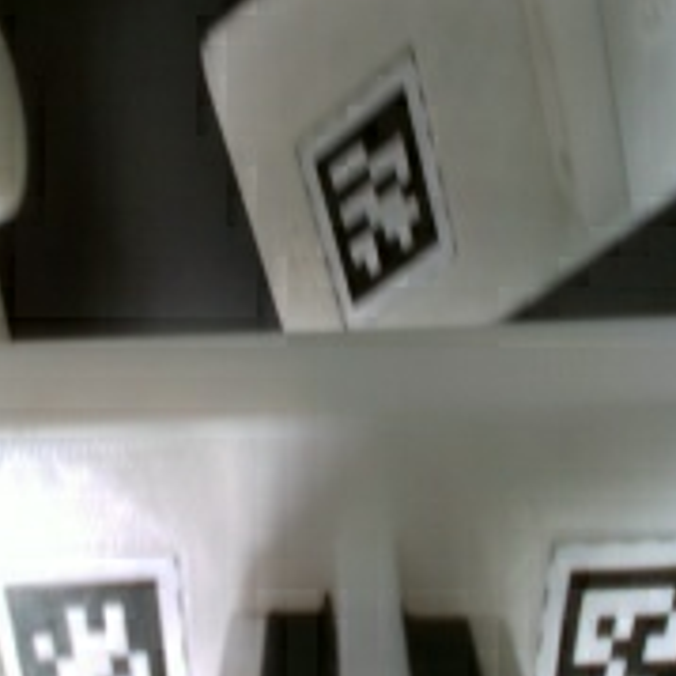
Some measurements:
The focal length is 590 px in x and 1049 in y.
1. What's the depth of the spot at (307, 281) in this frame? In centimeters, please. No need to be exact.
13cm.
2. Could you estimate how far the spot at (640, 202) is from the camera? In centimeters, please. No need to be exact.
13cm.
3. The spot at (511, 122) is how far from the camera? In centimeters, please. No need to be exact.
12cm.
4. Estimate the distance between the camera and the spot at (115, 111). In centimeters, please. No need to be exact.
13cm.
